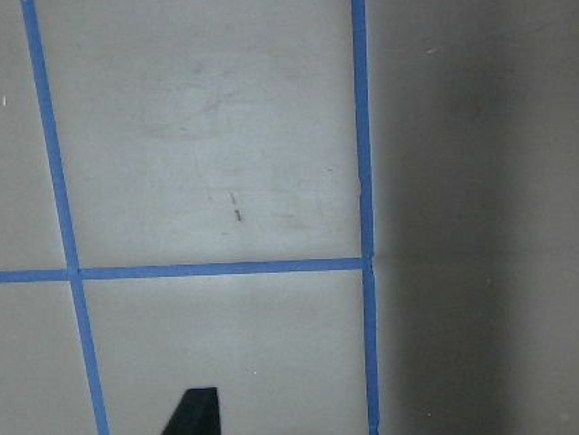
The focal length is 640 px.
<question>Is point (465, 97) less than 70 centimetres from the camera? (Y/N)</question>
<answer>Y</answer>
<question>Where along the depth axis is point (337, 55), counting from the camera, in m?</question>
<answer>About 0.459 metres</answer>
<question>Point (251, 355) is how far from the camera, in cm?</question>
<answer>About 54.3 centimetres</answer>
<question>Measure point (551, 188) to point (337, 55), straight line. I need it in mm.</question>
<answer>About 192 millimetres</answer>
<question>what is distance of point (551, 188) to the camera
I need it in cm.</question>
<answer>About 47.2 centimetres</answer>
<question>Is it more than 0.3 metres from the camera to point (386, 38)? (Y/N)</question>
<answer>Y</answer>
